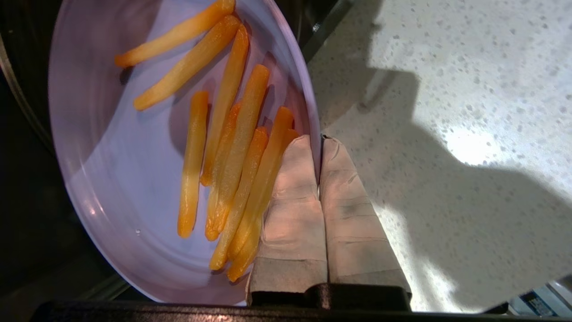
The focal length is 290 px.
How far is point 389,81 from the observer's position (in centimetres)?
19.5

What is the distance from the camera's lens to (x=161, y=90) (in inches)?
6.47

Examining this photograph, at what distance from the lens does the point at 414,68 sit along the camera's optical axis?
18.7 centimetres

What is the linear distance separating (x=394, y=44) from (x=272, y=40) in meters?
0.100

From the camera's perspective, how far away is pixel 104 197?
18.3cm

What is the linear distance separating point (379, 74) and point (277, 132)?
0.104 meters

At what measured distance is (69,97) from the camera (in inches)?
6.78

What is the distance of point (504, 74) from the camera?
0.563 ft

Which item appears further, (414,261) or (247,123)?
(414,261)

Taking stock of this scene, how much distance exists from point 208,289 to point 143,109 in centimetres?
11.3

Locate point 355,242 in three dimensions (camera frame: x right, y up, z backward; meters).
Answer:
(0.018, -0.022, -0.077)

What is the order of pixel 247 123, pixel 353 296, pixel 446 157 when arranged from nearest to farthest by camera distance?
pixel 353 296 < pixel 247 123 < pixel 446 157

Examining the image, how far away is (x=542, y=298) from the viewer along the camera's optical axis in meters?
0.203

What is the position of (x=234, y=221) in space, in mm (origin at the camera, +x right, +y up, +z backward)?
(-27, -30, -144)

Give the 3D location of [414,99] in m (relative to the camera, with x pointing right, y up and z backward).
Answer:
(0.085, 0.042, -0.192)

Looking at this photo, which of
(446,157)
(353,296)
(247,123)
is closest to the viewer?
(353,296)

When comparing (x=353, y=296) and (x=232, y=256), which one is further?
(x=232, y=256)

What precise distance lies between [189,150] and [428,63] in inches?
6.19

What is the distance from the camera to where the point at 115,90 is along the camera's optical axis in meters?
0.178

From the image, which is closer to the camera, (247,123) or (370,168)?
(247,123)

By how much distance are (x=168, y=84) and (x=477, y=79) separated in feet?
0.610

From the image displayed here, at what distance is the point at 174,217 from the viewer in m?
0.178

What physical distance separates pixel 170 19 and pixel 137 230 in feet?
0.423
